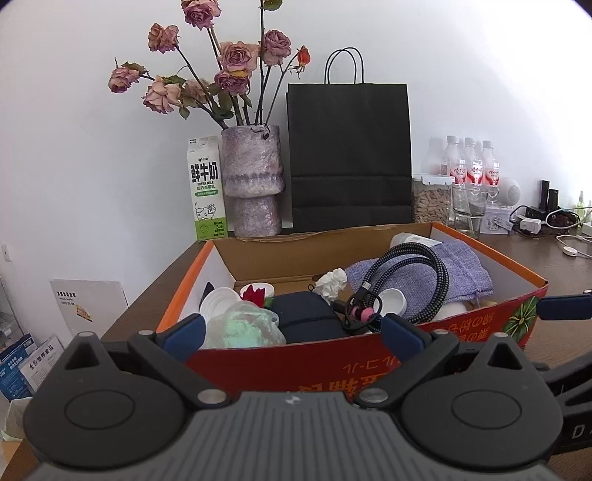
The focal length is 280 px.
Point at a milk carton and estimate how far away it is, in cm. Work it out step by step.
Location: (208, 211)
Endpoints: (190, 190), (222, 186)
Size in the image = √((222 − 190)² + (190 − 186)²) = 32 px
True size ≈ 7.0 cm
Depth = focal length × true size ÷ size in the image = 280 × 7.0 ÷ 32 = 61.2 cm
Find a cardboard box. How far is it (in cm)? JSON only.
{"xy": [346, 365], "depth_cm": 15.8}
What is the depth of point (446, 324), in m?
0.156
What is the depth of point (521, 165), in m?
0.597
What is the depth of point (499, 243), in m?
0.476
